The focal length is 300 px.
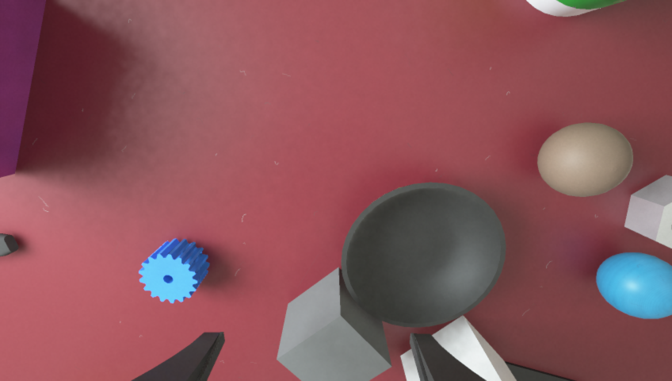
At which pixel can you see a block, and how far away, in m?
[332, 336], 0.165 m

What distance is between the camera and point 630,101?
0.17m

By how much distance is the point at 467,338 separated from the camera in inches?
7.97

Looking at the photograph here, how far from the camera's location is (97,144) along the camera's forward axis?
177 mm

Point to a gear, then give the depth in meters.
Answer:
(174, 271), 0.181 meters

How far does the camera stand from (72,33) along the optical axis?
0.519 ft

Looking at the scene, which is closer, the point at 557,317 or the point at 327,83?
the point at 327,83

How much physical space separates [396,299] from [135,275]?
0.18 metres

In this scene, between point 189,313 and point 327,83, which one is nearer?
point 327,83

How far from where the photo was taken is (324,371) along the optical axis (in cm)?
17.2

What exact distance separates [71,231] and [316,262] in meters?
0.16

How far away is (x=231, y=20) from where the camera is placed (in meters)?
0.16

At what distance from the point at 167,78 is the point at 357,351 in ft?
0.61

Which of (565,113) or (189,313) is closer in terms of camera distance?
(565,113)

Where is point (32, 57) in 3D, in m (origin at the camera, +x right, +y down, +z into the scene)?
(-0.162, -0.071, 0.160)

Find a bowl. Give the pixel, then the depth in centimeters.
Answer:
(423, 255), 19.8 centimeters

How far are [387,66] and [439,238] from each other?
111mm

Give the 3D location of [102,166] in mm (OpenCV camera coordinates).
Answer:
(-141, -15, 181)

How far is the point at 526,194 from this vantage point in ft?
0.62

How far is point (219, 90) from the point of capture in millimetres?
168

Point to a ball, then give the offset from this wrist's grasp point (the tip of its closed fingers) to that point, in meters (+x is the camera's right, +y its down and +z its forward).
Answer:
[585,159], offset (0.130, -0.078, 0.018)
